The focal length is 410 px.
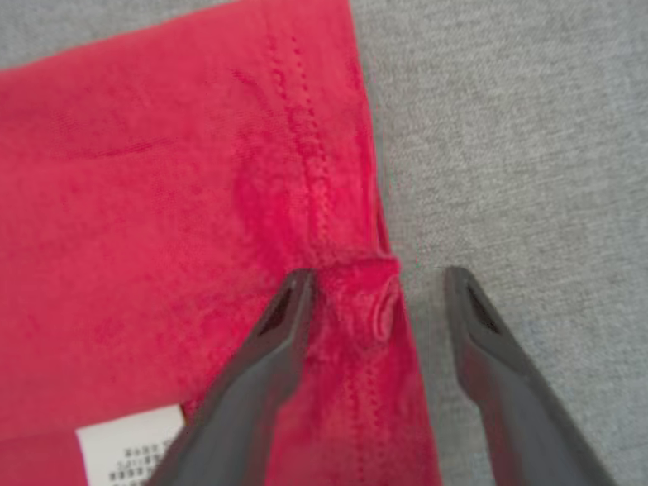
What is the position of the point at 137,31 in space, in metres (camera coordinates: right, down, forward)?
(-0.046, -0.053, 0.105)

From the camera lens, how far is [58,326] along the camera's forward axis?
0.345ft

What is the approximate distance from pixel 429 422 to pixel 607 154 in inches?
3.05

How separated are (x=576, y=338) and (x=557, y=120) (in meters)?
0.05

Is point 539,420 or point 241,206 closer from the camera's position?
point 539,420

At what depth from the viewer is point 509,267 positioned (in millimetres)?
94

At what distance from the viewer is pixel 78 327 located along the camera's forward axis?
105mm

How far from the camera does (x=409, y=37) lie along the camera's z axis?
10.1cm

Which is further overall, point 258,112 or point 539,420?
point 258,112

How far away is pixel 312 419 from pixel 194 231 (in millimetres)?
54

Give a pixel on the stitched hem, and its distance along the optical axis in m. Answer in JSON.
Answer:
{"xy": [322, 158], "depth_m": 0.098}

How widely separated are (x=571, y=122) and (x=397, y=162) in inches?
1.72

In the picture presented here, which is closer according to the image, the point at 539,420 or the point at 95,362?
the point at 539,420

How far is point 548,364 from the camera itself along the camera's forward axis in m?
0.09

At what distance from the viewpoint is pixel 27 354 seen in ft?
0.35

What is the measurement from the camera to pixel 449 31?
0.10 metres

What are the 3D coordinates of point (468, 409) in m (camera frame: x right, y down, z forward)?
(0.035, 0.040, 0.095)

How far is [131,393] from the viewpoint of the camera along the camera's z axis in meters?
0.10
